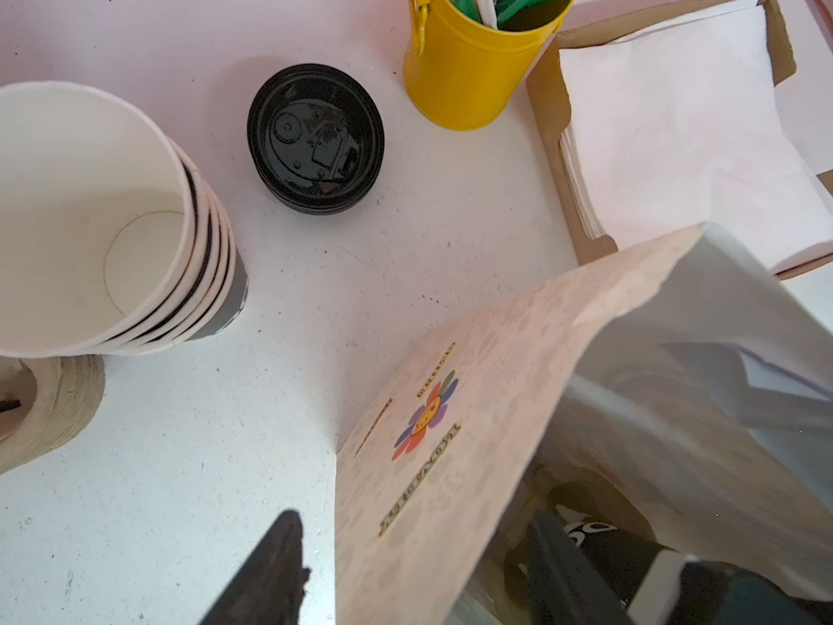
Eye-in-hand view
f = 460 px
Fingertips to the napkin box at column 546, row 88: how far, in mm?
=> 349 mm
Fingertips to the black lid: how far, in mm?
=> 288 mm
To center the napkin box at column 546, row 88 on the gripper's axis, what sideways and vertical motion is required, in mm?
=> right 106 mm, then up 49 mm
